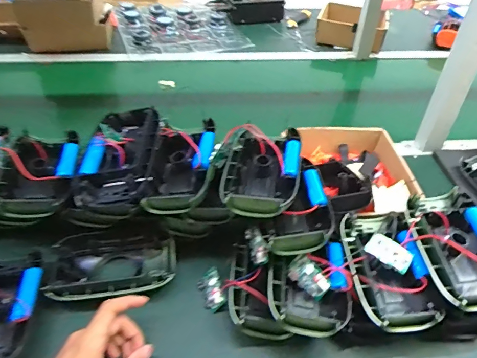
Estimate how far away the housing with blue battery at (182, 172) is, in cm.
54.0
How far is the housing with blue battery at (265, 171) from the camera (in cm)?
51.4
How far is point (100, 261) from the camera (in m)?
0.512
